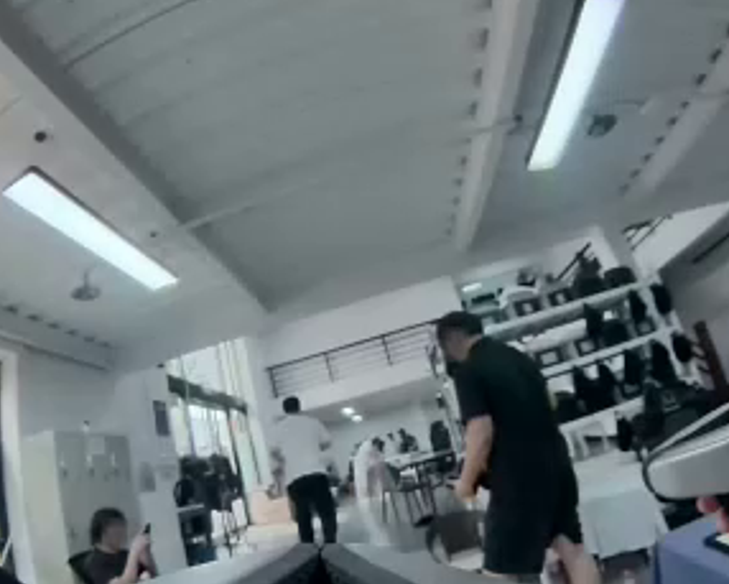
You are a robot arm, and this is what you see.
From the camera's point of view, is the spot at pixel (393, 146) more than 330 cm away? no
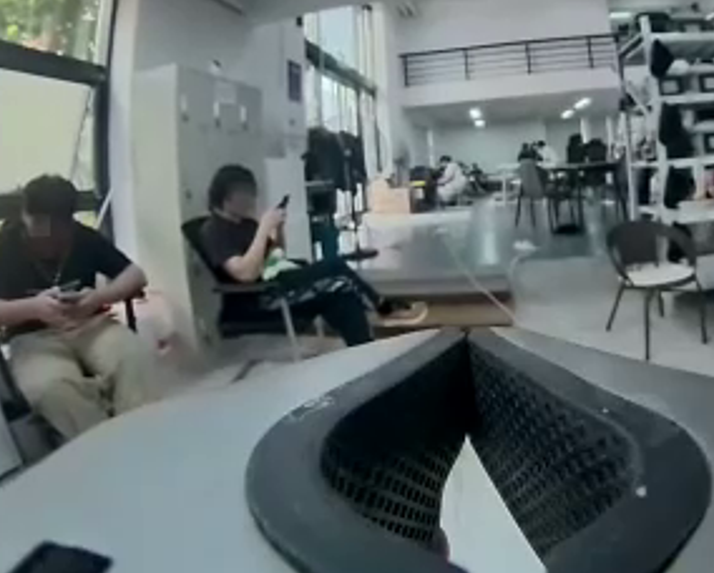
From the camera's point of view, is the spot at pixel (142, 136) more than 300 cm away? no
